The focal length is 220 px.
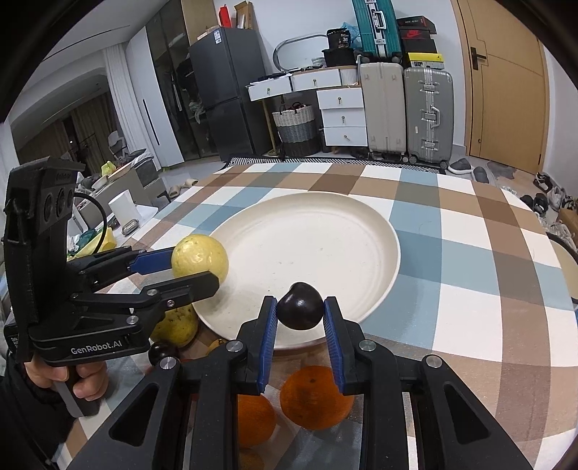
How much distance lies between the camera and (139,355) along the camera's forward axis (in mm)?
167

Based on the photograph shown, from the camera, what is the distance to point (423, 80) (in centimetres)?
110.0

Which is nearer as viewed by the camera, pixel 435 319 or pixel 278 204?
pixel 435 319

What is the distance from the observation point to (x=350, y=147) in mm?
1847

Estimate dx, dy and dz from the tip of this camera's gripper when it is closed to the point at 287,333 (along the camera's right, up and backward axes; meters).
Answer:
(-0.011, -0.028, -0.035)

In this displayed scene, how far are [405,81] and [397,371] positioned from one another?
1892mm

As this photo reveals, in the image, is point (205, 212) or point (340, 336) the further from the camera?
point (205, 212)

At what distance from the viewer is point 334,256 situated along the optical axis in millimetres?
221

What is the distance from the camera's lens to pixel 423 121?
134.1 cm

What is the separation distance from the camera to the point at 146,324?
10.0 cm

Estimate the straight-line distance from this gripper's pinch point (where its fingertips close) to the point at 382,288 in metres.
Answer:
0.075

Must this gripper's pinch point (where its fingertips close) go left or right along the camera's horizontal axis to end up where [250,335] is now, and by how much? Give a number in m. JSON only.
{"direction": "left", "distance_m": 0.021}

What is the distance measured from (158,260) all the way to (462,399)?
230 millimetres

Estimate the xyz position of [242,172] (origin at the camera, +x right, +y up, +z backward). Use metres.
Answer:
(-0.135, 0.182, -0.487)

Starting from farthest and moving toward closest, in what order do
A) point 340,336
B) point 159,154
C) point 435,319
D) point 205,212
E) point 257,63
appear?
point 159,154 → point 257,63 → point 205,212 → point 435,319 → point 340,336

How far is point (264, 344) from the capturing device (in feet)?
0.260

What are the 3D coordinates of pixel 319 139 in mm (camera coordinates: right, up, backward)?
(187, 1068, -1957)

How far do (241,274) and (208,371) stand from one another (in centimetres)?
17.0

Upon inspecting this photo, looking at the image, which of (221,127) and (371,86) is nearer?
(371,86)

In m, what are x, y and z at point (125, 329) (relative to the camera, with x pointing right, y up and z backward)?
(-0.094, -0.043, -0.087)

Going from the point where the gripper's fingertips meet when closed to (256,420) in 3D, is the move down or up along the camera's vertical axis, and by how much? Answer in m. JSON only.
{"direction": "down", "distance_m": 0.060}

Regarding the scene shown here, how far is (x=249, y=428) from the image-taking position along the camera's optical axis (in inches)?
3.66

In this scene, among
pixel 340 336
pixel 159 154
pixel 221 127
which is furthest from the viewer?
pixel 159 154

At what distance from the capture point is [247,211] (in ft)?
0.919

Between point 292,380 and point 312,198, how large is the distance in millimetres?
219

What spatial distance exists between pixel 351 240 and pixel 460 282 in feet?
0.404

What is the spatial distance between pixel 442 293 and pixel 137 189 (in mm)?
1571
